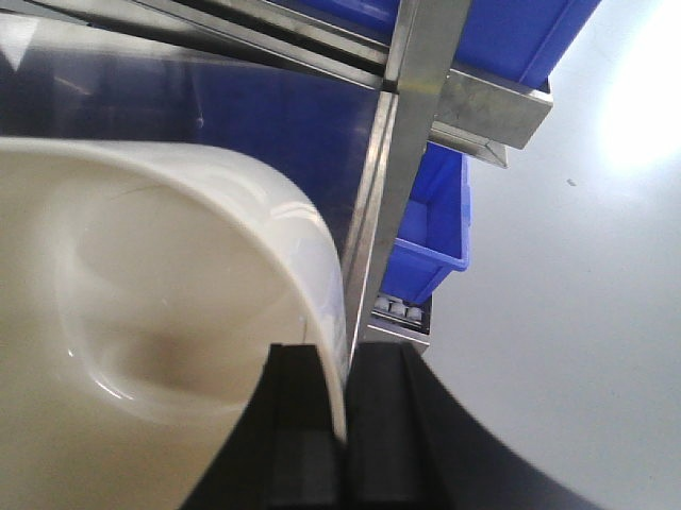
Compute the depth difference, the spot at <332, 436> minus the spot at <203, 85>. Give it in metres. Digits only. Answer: -0.400
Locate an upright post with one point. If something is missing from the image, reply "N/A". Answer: <415, 128>
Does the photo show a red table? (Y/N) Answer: N.
